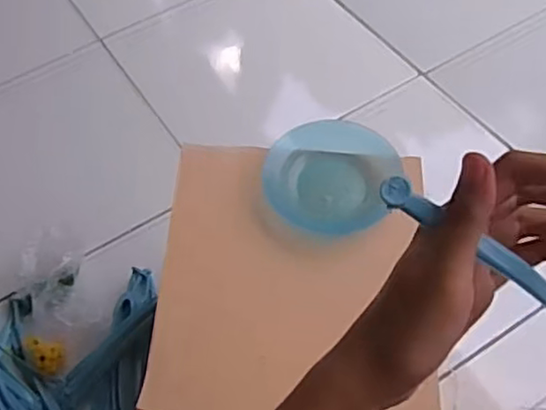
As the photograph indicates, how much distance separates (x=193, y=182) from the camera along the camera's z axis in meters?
0.62

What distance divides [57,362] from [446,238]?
625 millimetres

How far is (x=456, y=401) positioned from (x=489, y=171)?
548 mm

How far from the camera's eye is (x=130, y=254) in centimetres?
84.1

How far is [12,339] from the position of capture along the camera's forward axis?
787mm

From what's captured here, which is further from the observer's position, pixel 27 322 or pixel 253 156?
pixel 27 322

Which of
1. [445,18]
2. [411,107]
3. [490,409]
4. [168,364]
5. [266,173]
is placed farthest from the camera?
[445,18]

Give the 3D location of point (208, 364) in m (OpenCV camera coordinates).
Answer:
(-0.054, 0.134, 0.538)

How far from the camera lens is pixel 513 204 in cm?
29.7

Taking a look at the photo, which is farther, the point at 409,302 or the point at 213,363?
the point at 213,363

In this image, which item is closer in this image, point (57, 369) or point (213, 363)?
point (213, 363)

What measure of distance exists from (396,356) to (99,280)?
624 millimetres

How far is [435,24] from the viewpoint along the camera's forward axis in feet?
4.24

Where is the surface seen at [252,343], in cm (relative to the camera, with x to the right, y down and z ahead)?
(-1.8, 11.9, 55.3)

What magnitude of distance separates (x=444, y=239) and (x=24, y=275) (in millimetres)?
665

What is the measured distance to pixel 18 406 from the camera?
71.6 cm

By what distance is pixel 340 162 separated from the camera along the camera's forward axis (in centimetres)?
62.1

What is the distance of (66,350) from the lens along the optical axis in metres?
0.76

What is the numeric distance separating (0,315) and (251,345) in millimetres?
422

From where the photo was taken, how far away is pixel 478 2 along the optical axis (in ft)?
4.14

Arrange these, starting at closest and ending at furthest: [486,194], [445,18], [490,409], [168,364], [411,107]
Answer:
[486,194] → [168,364] → [490,409] → [411,107] → [445,18]

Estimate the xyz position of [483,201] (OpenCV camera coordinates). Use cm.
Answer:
(8.3, -0.1, 25.8)

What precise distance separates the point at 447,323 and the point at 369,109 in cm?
80.7
